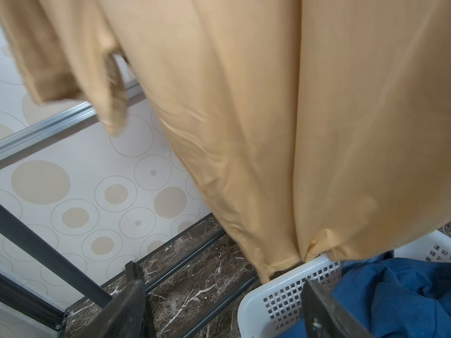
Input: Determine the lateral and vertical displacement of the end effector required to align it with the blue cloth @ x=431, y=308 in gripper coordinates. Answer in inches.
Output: 8.8 inches to the right and 4.9 inches down
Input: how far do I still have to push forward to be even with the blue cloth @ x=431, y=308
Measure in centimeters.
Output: about 6.8 centimeters
